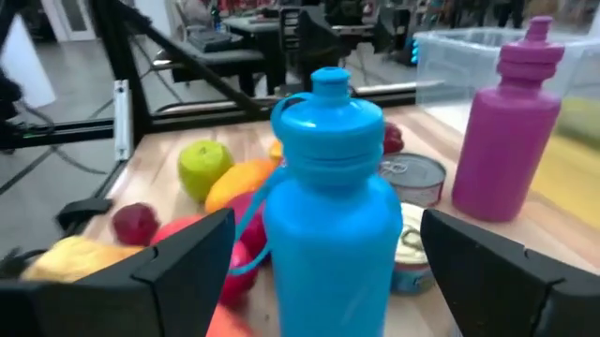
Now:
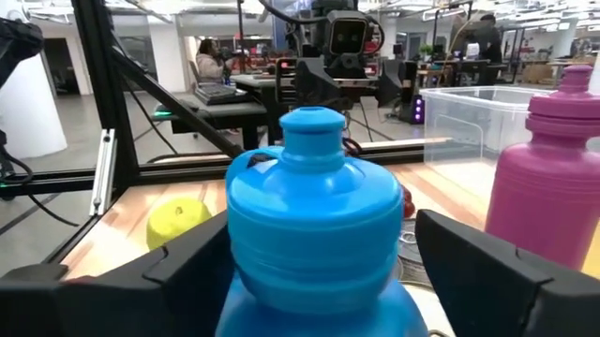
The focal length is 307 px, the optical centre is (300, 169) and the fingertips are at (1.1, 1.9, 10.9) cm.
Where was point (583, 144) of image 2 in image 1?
[539, 85]
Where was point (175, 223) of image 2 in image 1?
[203, 161]
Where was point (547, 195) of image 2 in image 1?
[508, 127]
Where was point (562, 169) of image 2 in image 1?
[521, 106]
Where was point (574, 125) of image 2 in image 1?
[533, 69]
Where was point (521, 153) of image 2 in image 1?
[491, 93]
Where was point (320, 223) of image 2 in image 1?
[335, 132]
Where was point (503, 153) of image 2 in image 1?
[477, 95]
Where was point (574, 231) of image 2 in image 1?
[527, 156]
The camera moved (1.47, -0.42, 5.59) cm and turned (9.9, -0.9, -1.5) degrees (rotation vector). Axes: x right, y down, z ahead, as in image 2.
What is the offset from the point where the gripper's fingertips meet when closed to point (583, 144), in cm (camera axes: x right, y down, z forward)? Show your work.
In image 1: (539, 85)
Lens distortion: small
Without the rotation = (539, 85) rotated by (-9.9, 0.9, 1.5) degrees = (541, 145)
Disparity in x = 541 - 583 = -42 px
Pixels from centre = 541 - 300 = 241 px
Depth = (focal length · move right - pixels from centre · move ahead) / disparity = (307 · 1.47 - 241 · 5.59) / (-42) = (451.29 - 1347.19) / (-42) = -895.9 / (-42) = 21.3 cm
Right of the camera ≈ 19.9 cm
Down from the camera ≈ -1.7 cm
From the fingertips = (right, down, depth) - fingertips = (19.9, -1.7, 21.3) - (1.1, 1.9, 10.9) = (18.8, -3.6, 10.4) cm
Is that point where the fingertips would close? no
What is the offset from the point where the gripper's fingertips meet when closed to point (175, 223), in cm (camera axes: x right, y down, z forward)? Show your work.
In image 1: (203, 161)
Lens distortion: small
Without the rotation = (203, 161) rotated by (-9.9, 0.9, 1.5) degrees = (207, 212)
Disparity in x = 207 - 175 = 32 px
Pixels from centre = 207 - 300 = -93 px
Depth = (focal length · move right - pixels from centre · move ahead) / disparity = (307 · 1.47 - (-93) · 5.59) / 32 = (451.29 - (-519.87)) / 32 = 971.16 / 32 = 30.3 cm
Right of the camera = (x - centre x) · depth / focal length = (175 - 300) · 30.3 / 307 = -12.3 cm
Down from the camera = (y - centre y) · depth / focal length = (223 - 169) · 30.3 / 307 = 5.3 cm
From the fingertips = (right, down, depth) - fingertips = (-12.3, 5.3, 30.3) - (1.1, 1.9, 10.9) = (-13.4, 3.4, 19.4) cm
Is that point where the fingertips would close? no
